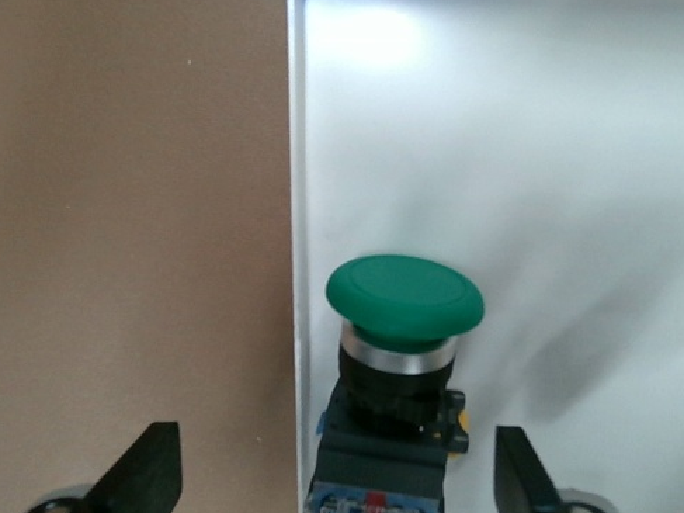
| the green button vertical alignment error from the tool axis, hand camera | up by 41 mm |
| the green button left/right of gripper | right |
